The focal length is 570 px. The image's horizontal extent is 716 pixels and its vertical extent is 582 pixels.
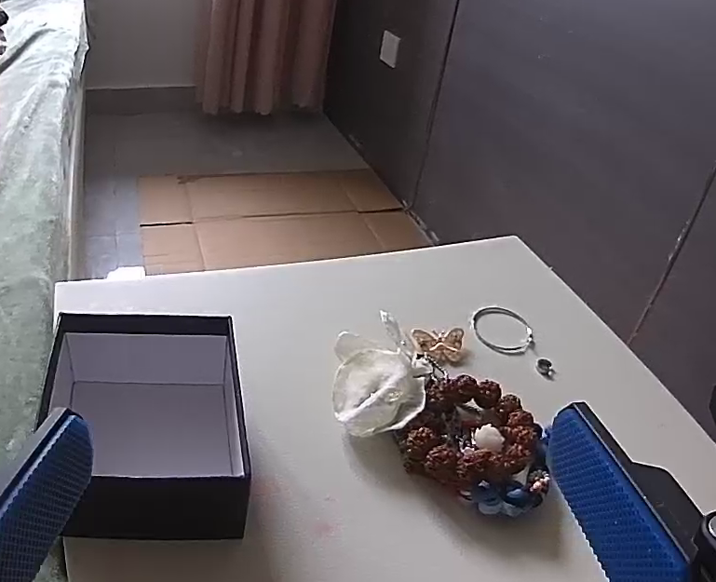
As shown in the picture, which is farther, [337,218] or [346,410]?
[337,218]

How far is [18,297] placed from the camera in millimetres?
387

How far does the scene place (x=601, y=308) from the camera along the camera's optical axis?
3.038 ft

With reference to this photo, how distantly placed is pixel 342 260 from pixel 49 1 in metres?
1.258

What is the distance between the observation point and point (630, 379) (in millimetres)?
432

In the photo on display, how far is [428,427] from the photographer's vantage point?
34.5 centimetres

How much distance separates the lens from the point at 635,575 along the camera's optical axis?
7.7cm

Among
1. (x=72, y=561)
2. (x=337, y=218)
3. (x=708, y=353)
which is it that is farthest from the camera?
(x=337, y=218)

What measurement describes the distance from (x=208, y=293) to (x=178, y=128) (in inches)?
57.21

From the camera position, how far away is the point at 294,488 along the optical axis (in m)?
0.316

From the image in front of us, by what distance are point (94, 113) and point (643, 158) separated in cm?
164.0

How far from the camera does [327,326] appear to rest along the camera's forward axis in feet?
1.424

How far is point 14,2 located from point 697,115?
156.6 cm

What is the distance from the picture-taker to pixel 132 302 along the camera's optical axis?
0.411 meters

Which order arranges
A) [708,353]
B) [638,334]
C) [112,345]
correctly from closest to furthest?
[112,345] → [708,353] → [638,334]

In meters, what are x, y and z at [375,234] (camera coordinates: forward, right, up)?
(1.410, 0.044, 0.140)

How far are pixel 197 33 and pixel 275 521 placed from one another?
1744 millimetres

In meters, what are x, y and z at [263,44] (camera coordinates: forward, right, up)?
(1.636, -0.288, 0.761)

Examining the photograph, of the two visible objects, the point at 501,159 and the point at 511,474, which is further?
the point at 501,159

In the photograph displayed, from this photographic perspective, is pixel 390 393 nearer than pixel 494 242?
Yes

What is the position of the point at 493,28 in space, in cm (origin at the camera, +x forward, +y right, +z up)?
(108.5, 29.3, 54.2)

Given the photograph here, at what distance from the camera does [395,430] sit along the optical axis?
357 millimetres

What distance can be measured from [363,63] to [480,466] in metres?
1.556
